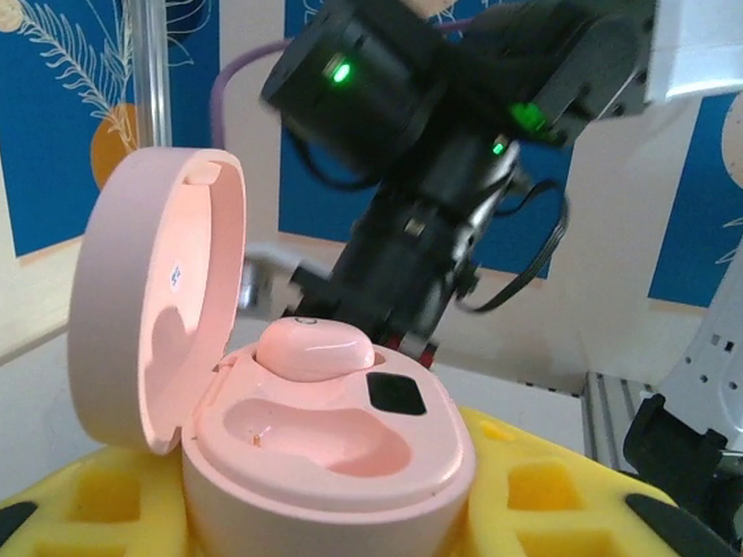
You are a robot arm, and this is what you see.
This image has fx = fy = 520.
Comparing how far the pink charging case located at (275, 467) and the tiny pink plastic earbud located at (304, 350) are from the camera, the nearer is the pink charging case.
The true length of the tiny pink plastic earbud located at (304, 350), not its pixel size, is 0.8 in.
